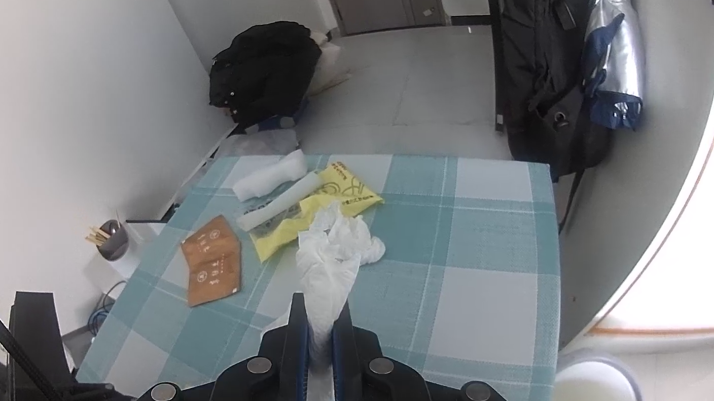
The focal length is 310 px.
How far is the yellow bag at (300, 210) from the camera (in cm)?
29.7
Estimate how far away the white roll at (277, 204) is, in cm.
31.0
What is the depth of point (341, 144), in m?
1.132
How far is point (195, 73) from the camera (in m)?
1.128
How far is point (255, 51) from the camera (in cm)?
102.7
